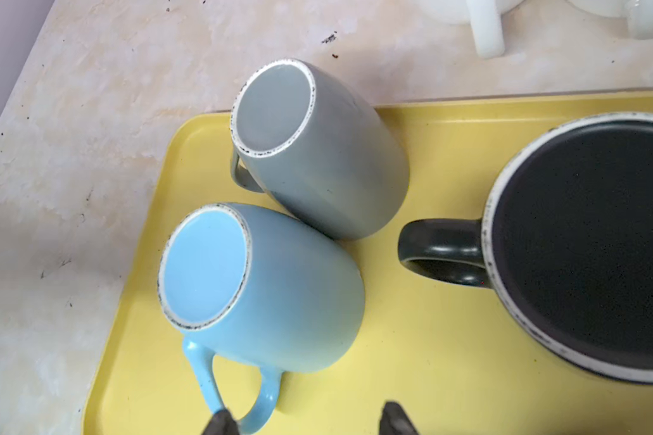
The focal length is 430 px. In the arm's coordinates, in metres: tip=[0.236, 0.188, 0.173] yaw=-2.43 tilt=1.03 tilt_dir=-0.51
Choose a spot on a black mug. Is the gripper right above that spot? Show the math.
Black mug: pixel (632, 244)
Where the gripper would land: (458, 429)
Error right in the picture ≈ 0.079 m
Error up in the picture ≈ 0.048 m
Picture right, in the arm's axes = (cos(yaw), sin(yaw)) = (cos(-2.43), sin(-2.43)) = (-0.757, -0.653)
Picture up, in the arm's axes = (-sin(yaw), cos(yaw)) = (0.653, -0.757)
Move = error right · picture right + error up · picture up = 0.079 · (-0.757, -0.653) + 0.048 · (0.653, -0.757) = (-0.028, -0.088) m
Target = tip + move = (0.236, 0.188) + (-0.028, -0.088) = (0.208, 0.100) m
Length of the move = √((-0.028)² + (-0.088)²) = 0.092 m
Lined up (within 0.02 m)? 0.092 ≥ 0.02, so no
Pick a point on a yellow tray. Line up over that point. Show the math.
Yellow tray: pixel (488, 395)
Where the gripper would land: (458, 429)
Error right in the picture ≈ 0.017 m
Error up in the picture ≈ 0.015 m
Picture right, in the arm's axes = (cos(yaw), sin(yaw)) = (cos(-2.43), sin(-2.43)) = (-0.757, -0.653)
Picture up, in the arm's axes = (-sin(yaw), cos(yaw)) = (0.653, -0.757)
Move = error right · picture right + error up · picture up = 0.017 · (-0.757, -0.653) + 0.015 · (0.653, -0.757) = (-0.003, -0.022) m
Target = tip + move = (0.236, 0.188) + (-0.003, -0.022) = (0.233, 0.166) m
Length of the move = √((-0.003)² + (-0.022)²) = 0.022 m
Lined up before moving (within 0.02 m)? 0.022 ≥ 0.02, so no
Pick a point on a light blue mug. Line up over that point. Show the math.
Light blue mug: pixel (260, 287)
Where the gripper would land: (458, 429)
Error right in the picture ≈ -0.060 m
Error up in the picture ≈ 0.053 m
Picture right, in the arm's axes = (cos(yaw), sin(yaw)) = (cos(-2.43), sin(-2.43)) = (-0.757, -0.653)
Picture up, in the arm's axes = (-sin(yaw), cos(yaw)) = (0.653, -0.757)
Move = error right · picture right + error up · picture up = -0.060 · (-0.757, -0.653) + 0.053 · (0.653, -0.757) = (0.080, -0.001) m
Target = tip + move = (0.236, 0.188) + (0.080, -0.001) = (0.316, 0.187) m
Length of the move = √(0.080² + (-0.001)²) = 0.080 m
Lined up before moving (within 0.02 m)? 0.080 ≥ 0.02, so no
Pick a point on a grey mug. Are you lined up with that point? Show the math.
Grey mug: pixel (319, 154)
Where the gripper would land: (458, 429)
Error right in the picture ≈ -0.031 m
Error up in the picture ≈ 0.111 m
Picture right, in the arm's axes = (cos(yaw), sin(yaw)) = (cos(-2.43), sin(-2.43)) = (-0.757, -0.653)
Picture up, in the arm's axes = (-sin(yaw), cos(yaw)) = (0.653, -0.757)
Move = error right · picture right + error up · picture up = -0.031 · (-0.757, -0.653) + 0.111 · (0.653, -0.757) = (0.096, -0.064) m
Target = tip + move = (0.236, 0.188) + (0.096, -0.064) = (0.332, 0.124) m
Length of the move = √(0.096² + (-0.064)²) = 0.115 m
Lined up (within 0.02 m)? 0.115 ≥ 0.02, so no
